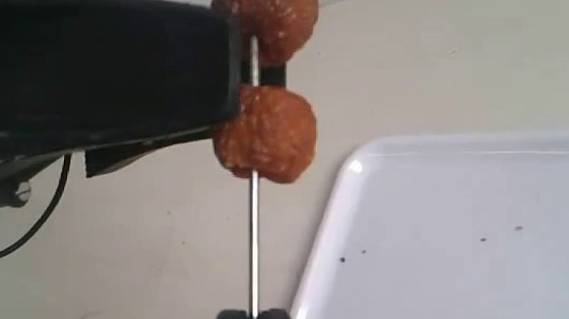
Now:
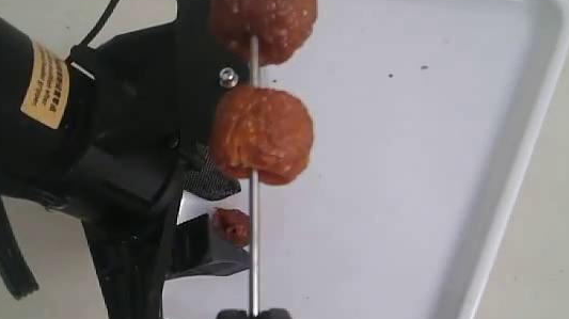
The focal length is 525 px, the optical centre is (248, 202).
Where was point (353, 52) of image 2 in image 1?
[440, 216]
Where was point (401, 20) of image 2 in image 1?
[485, 180]
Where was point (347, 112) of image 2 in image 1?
[445, 279]
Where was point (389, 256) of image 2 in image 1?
out of view
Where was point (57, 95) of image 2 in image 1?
moved
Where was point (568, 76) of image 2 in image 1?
out of view
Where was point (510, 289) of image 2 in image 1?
out of view
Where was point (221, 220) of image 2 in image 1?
out of view
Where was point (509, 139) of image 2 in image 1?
out of view
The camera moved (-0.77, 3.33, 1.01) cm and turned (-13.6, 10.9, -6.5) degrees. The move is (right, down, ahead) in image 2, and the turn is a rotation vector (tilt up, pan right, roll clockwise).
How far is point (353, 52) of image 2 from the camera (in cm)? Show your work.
Same point in image 1: (440, 216)
Lens distortion: small
Without the rotation = (440, 216) rotated by (13.6, -10.9, 6.5) degrees = (339, 108)
Shift in y = 108 - 52 = 56 px
Pixels from centre = 108 - 202 = -94 px
Depth = (focal length · move down - pixels from centre · move ahead) / shift = (525 · 3.33 - (-94) · 1.01) / 56 = (1748.25 - (-94.94)) / 56 = 1843.19 / 56 = 32.9 cm
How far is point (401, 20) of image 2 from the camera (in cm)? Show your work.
Same point in image 1: (485, 180)
Lens distortion: small
Without the rotation = (485, 180) rotated by (13.6, -10.9, 6.5) degrees = (386, 78)
Shift in y = 78 - 20 = 58 px
Pixels from centre = 78 - 202 = -124 px
Depth = (focal length · move down - pixels from centre · move ahead) / shift = (525 · 3.33 - (-124) · 1.01) / 58 = (1748.25 - (-125.24)) / 58 = 1873.49 / 58 = 32.3 cm
